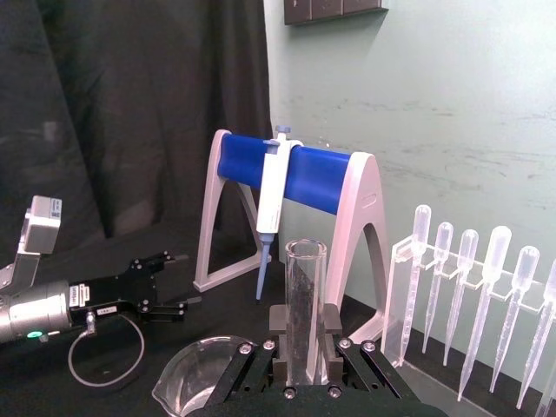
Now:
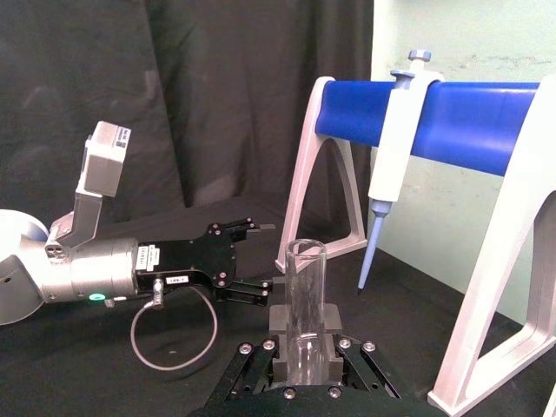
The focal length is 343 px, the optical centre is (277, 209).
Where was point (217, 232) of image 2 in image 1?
[139, 266]
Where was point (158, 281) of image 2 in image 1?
[90, 313]
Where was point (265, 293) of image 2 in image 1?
[181, 312]
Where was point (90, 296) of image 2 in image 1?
[28, 335]
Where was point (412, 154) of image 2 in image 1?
[285, 197]
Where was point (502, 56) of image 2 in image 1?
[364, 102]
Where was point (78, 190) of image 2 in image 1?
[19, 251]
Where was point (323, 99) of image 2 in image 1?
[222, 149]
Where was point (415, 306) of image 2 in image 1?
hidden
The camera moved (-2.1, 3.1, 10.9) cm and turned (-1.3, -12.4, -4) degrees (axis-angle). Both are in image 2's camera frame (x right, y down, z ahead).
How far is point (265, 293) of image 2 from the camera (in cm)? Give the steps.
Same point in image 1: (181, 312)
Lens distortion: small
Corrected for the turn = (181, 312) rotated by (1.3, 12.4, 4) degrees = (252, 296)
Shift in x = 252 − 265 = -13 px
Pixels from centre = 252 − 277 = -25 px
Depth = (focal length × move right − pixels from centre × move ahead) / shift = (343 × (-2.1) − (-25) × 10.9) / (-13) = (-720.3 − (-272.5)) / (-13) = -447.8 / (-13) = 34.4 cm
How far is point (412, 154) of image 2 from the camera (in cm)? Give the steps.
Same point in image 1: (285, 197)
Lens distortion: small
Corrected for the turn = (285, 197) rotated by (1.3, 12.4, 4) degrees = (362, 192)
Shift in x = 362 − 412 = -50 px
Pixels from centre = 362 − 277 = 85 px
Depth = (focal length × move right − pixels from centre × move ahead) / shift = (343 × (-2.1) − 85 × 10.9) / (-50) = (-720.3 − 926.5) / (-50) = -1646.8 / (-50) = 32.9 cm
